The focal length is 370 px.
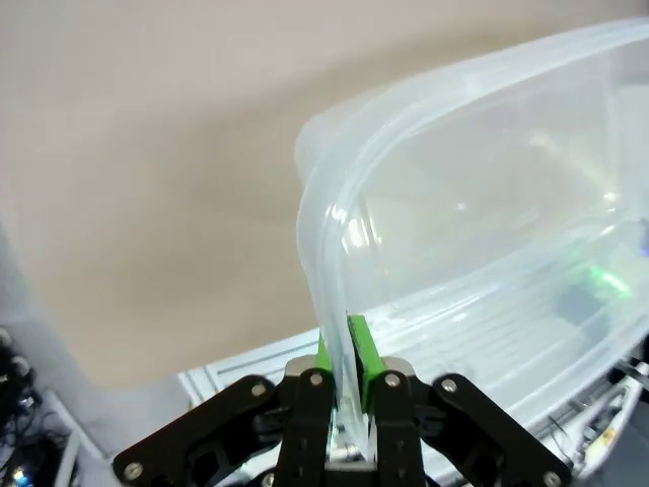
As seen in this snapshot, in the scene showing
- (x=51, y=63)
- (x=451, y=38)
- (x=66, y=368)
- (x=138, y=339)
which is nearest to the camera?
(x=51, y=63)

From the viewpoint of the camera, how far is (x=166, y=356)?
33.0 cm

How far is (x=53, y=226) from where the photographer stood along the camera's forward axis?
0.259m

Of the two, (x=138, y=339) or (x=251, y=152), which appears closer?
(x=251, y=152)

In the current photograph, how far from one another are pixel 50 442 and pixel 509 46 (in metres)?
2.159

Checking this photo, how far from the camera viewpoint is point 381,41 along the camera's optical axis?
0.895ft

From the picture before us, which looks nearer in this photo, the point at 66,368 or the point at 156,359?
the point at 156,359

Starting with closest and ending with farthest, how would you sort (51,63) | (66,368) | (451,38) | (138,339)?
1. (51,63)
2. (451,38)
3. (138,339)
4. (66,368)

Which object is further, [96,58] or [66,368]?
[66,368]

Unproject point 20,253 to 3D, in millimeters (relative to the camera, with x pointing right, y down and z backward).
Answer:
(-281, 4, -257)

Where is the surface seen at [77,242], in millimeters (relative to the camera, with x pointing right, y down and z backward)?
(-215, -5, -271)

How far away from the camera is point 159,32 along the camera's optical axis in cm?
22.9

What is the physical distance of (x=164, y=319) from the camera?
31.6 cm

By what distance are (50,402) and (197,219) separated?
159.6 cm

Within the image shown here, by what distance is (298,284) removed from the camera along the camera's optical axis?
0.336 meters

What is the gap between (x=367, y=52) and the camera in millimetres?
274

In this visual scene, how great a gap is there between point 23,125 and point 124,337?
218mm

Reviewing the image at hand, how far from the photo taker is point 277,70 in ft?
0.865

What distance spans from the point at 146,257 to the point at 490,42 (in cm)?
37.7

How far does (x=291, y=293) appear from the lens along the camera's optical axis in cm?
33.8

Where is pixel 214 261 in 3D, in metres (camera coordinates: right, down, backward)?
(-0.095, 0.011, -0.309)

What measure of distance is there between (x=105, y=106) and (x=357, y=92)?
20.5 centimetres

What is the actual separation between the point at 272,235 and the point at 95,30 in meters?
0.233
